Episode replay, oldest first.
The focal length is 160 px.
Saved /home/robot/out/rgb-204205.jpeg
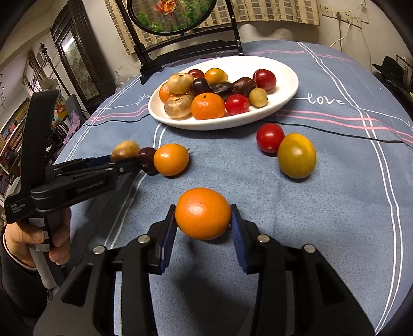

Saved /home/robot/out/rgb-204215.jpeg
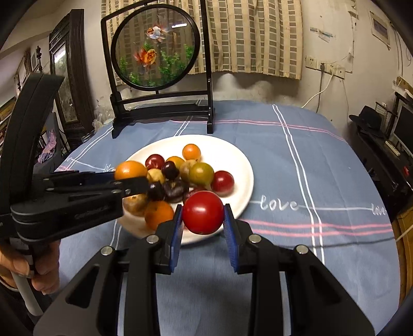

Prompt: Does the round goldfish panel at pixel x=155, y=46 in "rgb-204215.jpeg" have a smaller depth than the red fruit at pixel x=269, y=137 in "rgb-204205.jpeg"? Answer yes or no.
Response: no

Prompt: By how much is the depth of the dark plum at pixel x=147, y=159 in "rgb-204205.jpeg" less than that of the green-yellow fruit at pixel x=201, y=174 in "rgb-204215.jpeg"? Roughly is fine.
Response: 5 centimeters

